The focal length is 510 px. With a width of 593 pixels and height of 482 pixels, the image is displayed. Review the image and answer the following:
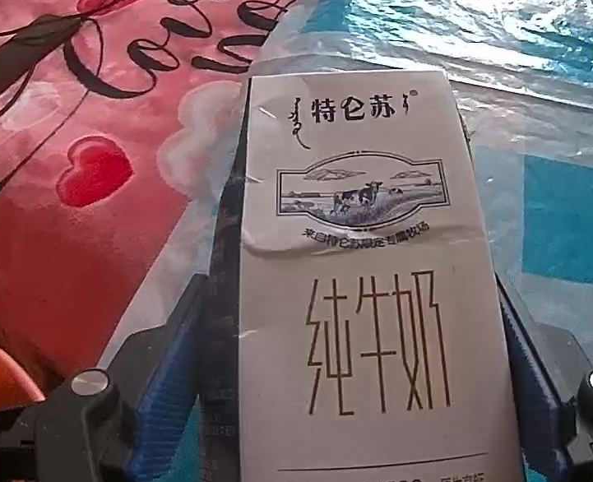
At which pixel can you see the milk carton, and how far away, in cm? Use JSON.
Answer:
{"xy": [374, 342], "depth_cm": 9.4}

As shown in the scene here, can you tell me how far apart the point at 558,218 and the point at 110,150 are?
26.4 cm

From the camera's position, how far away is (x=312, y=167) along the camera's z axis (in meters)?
0.113

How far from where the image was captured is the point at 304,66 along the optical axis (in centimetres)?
21.6

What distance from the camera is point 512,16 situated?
9.22 inches

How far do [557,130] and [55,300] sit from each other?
0.959 feet

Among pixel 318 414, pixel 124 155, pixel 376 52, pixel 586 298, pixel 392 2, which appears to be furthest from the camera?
pixel 124 155

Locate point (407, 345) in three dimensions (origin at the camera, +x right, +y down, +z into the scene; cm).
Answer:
(2.1, 2.0, 9.3)

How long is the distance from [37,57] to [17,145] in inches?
4.67

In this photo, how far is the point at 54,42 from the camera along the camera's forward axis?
1.314ft

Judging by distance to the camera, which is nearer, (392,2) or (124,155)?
(392,2)

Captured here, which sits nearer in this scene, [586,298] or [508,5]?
[586,298]

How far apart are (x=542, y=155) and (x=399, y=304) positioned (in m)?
0.125

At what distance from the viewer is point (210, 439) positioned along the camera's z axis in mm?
94

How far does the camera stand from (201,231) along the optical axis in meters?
0.179

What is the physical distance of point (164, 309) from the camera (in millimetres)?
164

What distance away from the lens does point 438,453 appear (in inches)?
3.29

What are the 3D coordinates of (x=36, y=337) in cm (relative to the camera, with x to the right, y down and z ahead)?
(-17.5, 7.1, 30.5)
